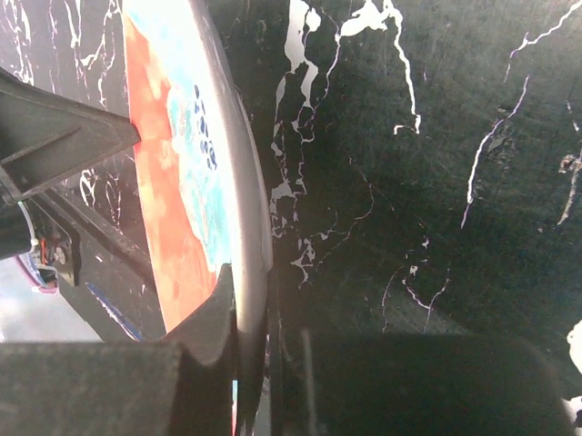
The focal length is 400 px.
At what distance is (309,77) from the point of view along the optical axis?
0.173 m

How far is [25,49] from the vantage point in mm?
343

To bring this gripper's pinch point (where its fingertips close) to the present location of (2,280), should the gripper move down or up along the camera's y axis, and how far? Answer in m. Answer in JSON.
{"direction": "down", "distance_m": 0.090}

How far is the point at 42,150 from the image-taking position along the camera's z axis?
0.226 metres

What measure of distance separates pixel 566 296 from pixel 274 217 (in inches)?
4.97

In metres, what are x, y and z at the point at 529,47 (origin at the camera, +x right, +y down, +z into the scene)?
(0.072, -0.052, 0.125)

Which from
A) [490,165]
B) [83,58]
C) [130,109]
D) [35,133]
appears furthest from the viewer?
[83,58]

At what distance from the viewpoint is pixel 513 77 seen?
0.424ft

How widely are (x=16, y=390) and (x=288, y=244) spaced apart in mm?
179

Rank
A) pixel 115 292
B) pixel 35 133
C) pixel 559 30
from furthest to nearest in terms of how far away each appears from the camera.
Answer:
pixel 115 292
pixel 35 133
pixel 559 30

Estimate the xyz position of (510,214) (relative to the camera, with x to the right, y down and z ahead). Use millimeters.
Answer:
(75, -1, 140)

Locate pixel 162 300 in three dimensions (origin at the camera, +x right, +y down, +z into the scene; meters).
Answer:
(-0.085, 0.054, 0.253)

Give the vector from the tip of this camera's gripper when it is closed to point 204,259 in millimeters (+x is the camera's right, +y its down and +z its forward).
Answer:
(-27, 3, 55)

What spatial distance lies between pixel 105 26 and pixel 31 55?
0.139 meters

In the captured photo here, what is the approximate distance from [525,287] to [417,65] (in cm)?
8.8

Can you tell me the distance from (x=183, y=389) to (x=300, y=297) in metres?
0.178

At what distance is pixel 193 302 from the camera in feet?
0.729

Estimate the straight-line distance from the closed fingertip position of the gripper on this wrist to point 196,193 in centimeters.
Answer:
6.0

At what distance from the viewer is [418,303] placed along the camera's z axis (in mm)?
171

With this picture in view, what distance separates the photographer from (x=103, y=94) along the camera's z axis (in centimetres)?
28.1

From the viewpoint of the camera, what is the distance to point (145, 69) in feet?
0.693

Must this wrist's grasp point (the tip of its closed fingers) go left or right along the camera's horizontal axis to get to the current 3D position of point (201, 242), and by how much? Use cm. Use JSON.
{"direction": "left", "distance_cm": 2.8}

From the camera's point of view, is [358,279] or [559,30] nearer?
[559,30]

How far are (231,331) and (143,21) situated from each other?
0.168 m

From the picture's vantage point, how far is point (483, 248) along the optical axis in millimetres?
149

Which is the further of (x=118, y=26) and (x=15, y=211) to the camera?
(x=15, y=211)

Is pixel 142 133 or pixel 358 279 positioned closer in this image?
pixel 358 279
